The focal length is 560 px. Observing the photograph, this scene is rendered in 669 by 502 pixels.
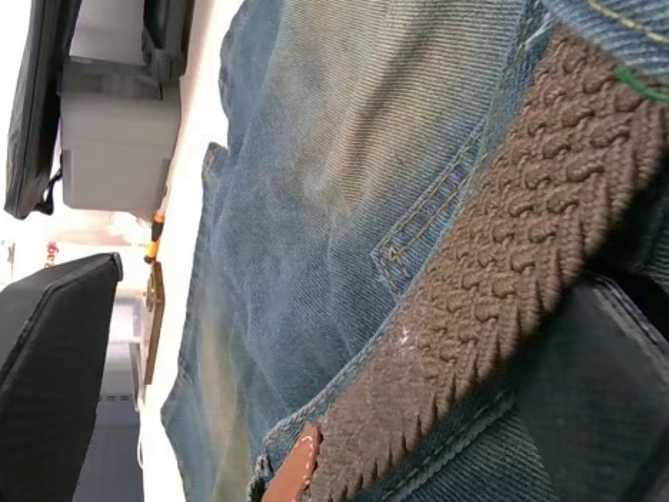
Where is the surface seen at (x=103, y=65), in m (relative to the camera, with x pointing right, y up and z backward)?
(-0.259, 0.208, -0.608)

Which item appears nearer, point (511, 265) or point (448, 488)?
point (511, 265)

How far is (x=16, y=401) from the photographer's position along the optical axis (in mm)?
61

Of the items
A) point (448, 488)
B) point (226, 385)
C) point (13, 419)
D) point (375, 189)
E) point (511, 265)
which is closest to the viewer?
point (13, 419)

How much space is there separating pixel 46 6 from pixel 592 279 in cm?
52.6

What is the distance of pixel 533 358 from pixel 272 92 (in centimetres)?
18.7

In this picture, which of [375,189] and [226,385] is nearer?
[375,189]

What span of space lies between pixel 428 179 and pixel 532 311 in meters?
0.061

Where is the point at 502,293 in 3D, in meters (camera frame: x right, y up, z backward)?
(0.023, -0.006, -0.081)

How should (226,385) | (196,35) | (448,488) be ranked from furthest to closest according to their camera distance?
(196,35) > (226,385) > (448,488)

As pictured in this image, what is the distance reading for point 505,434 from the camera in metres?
0.097

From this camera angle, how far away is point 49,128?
607 mm

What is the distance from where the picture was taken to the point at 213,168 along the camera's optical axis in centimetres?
38.1

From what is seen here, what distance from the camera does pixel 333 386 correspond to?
0.150 metres

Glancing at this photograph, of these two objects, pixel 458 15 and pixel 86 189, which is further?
pixel 86 189

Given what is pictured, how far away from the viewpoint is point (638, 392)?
6.5 cm

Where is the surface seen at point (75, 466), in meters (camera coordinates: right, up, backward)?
(-0.037, -0.030, -0.075)

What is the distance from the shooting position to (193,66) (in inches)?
21.80

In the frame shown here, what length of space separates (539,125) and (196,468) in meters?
0.407

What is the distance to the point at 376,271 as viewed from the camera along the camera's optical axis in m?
0.146

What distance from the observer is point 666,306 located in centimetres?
7.0

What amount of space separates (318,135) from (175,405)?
16.23 inches

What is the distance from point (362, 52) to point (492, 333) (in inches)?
4.36
